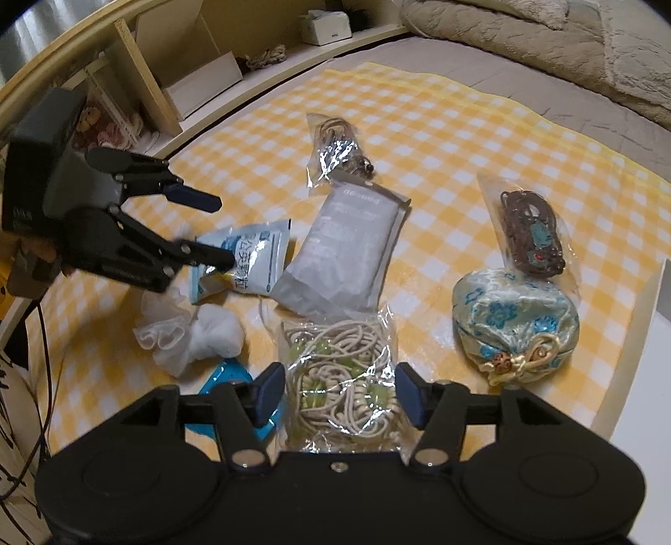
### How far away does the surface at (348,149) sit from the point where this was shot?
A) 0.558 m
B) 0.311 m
B

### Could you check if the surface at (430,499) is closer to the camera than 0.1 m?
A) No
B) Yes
B

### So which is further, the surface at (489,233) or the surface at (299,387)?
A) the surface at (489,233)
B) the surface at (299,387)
A

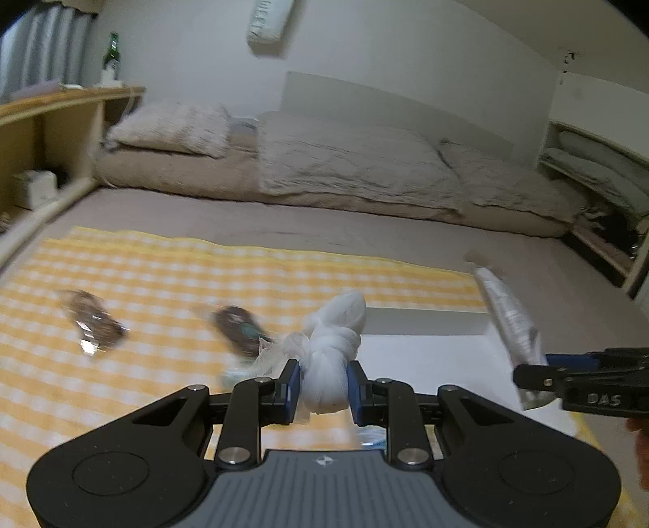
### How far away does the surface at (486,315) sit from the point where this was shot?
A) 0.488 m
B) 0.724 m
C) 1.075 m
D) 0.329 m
A

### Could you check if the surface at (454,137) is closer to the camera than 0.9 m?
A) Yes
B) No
B

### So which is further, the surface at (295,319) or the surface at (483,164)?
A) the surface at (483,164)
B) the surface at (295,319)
A

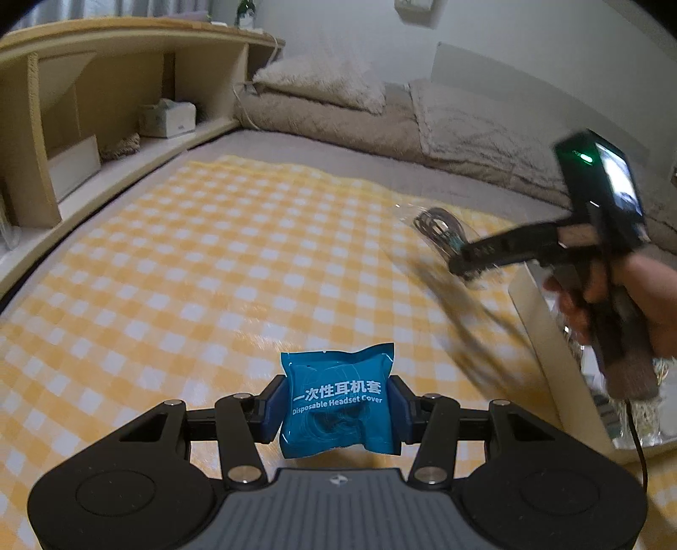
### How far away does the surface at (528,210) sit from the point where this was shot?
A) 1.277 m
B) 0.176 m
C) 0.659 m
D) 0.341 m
C

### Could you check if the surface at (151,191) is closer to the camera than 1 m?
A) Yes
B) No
A

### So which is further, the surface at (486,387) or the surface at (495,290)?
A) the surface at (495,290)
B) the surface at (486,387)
A

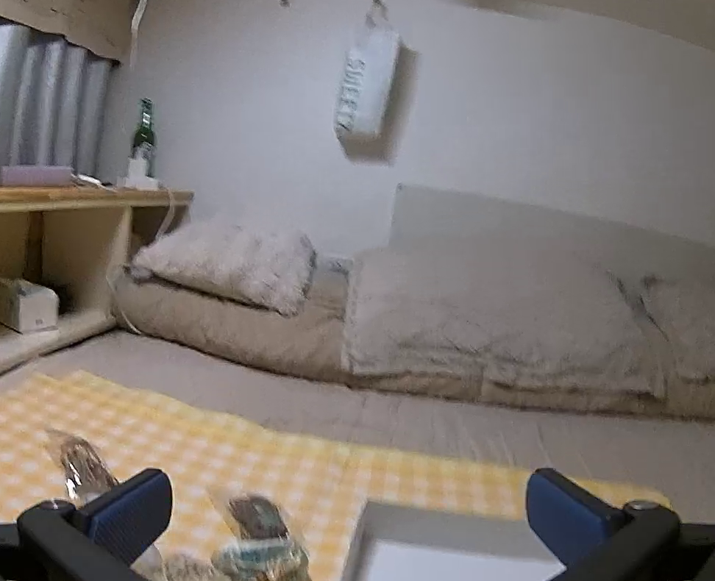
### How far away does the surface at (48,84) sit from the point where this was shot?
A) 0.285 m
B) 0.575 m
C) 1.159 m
C

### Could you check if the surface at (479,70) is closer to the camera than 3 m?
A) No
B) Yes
B

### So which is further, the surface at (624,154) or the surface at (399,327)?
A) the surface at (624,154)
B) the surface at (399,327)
A

